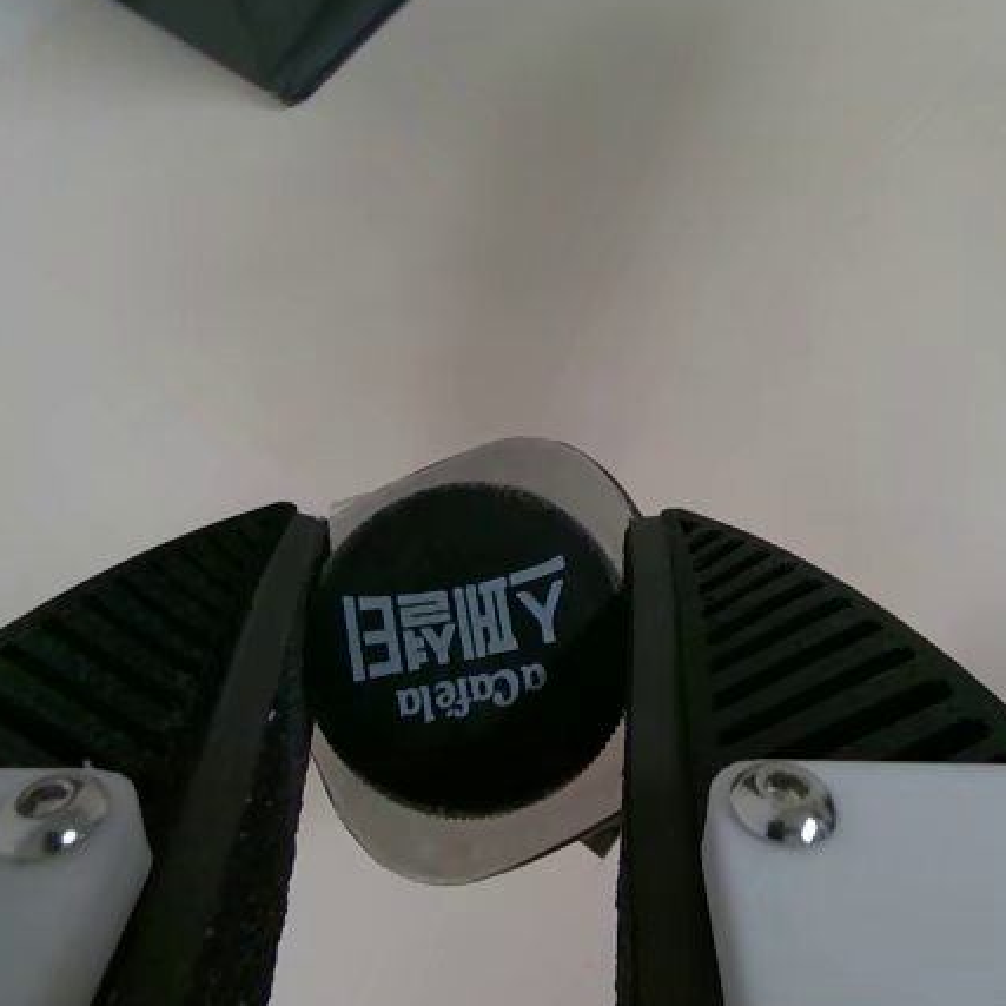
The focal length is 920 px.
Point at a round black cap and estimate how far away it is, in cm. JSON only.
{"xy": [465, 653], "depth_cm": 10.5}
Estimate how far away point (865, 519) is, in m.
0.347
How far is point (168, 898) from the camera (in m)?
0.067
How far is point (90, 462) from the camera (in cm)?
36.5
